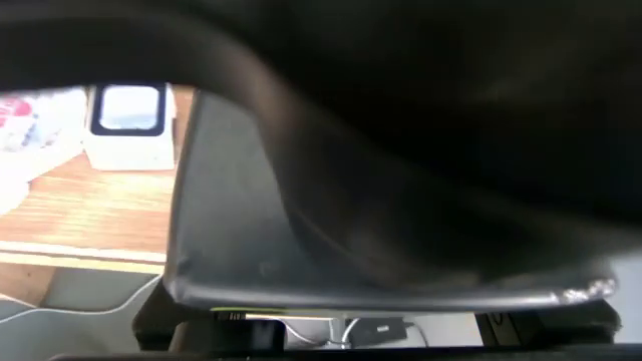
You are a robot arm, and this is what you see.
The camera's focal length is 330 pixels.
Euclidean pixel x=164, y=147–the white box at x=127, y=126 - 2 inches.
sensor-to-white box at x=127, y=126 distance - 16 inches.
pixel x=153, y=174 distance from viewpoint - 17 inches.
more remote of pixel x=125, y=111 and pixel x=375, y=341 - Pixel x=375, y=341.
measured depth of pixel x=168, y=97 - 17 inches.
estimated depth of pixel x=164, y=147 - 16 inches.
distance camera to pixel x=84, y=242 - 15 inches.
